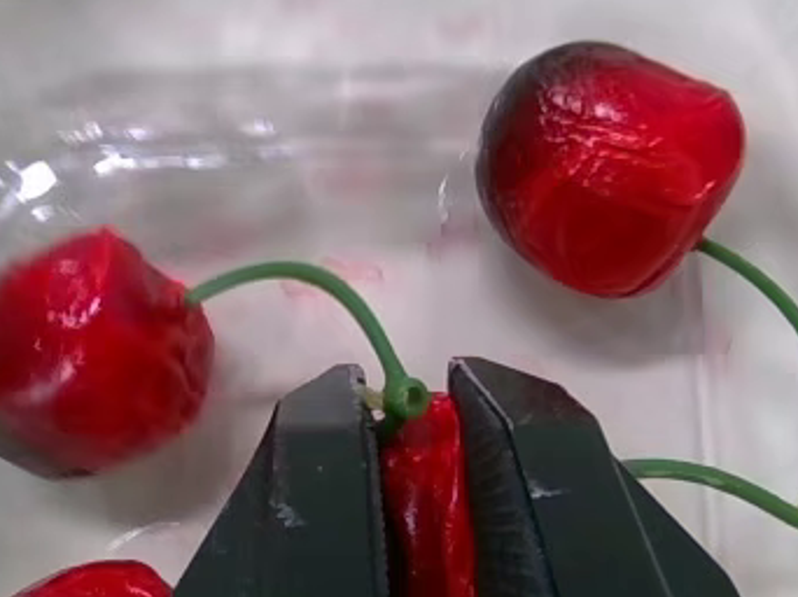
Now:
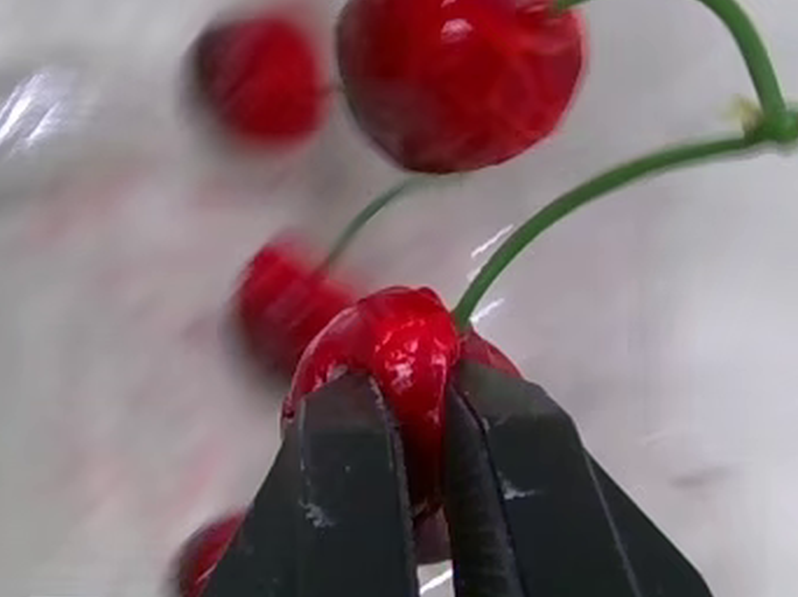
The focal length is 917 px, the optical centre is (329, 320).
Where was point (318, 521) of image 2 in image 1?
on the gripper
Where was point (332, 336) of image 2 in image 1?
on the gripper
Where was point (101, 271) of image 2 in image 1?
hidden
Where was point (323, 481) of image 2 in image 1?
on the gripper
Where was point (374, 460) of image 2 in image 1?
on the gripper
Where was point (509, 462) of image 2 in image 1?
on the gripper
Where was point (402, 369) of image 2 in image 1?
moved
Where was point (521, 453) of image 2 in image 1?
on the gripper
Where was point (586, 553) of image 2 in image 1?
on the gripper
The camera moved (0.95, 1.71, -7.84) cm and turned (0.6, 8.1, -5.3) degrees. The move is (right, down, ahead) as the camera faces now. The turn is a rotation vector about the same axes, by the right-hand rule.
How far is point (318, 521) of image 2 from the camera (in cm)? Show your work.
Match in image 1: it moves with the camera, so can't triangulate
Estimated depth ~ 6.8 cm
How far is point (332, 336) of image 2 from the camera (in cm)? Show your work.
Match in image 1: it moves with the camera, so can't triangulate
Estimated depth ~ 10.1 cm
